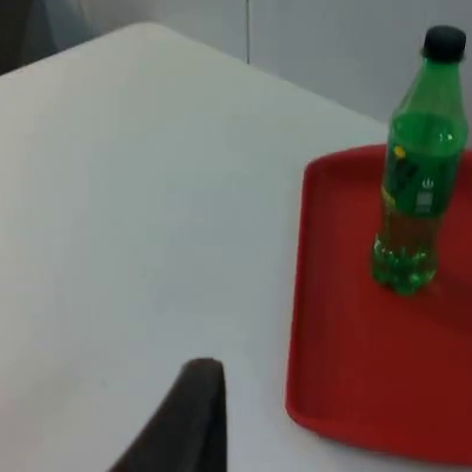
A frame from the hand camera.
On the screen, which way vertically is the bottle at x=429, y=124 from the red tray at x=394, y=374? Up or down?
up

Does the bottle measure under 20 mm across? Return a boolean.
false

